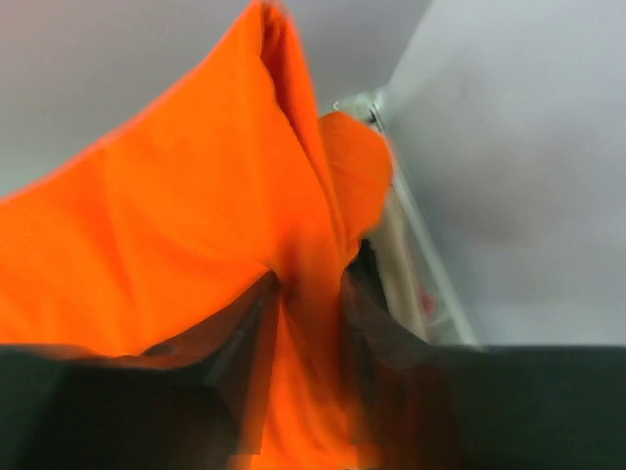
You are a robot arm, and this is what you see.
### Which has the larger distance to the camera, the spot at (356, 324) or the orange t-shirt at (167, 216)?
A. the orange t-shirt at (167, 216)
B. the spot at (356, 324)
A. the orange t-shirt at (167, 216)

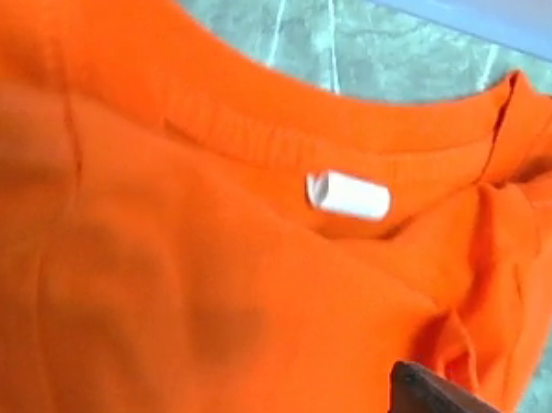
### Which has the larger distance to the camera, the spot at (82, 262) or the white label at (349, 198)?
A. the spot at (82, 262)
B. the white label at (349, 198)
B. the white label at (349, 198)

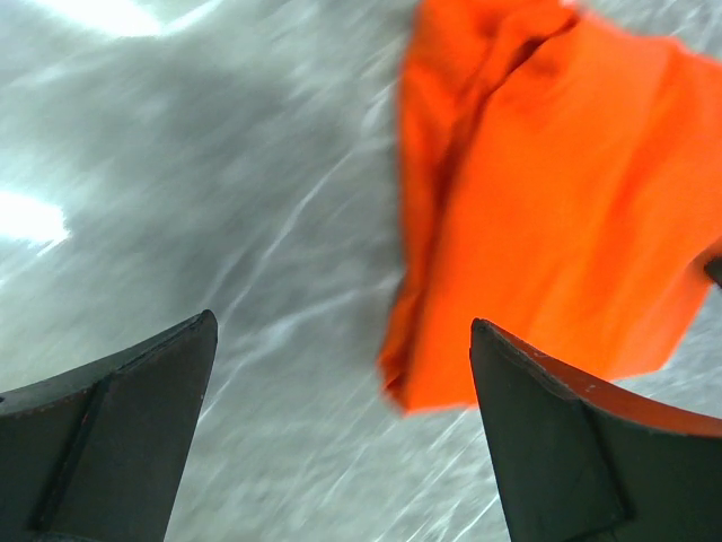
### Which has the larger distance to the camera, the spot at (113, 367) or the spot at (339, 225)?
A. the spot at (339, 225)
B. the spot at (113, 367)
A. the spot at (339, 225)

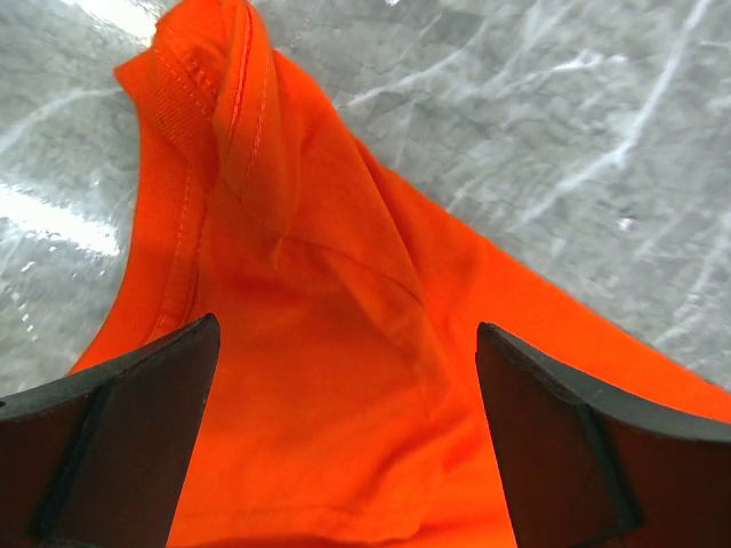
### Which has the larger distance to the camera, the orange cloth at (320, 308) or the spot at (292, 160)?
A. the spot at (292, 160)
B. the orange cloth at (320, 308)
B. the orange cloth at (320, 308)

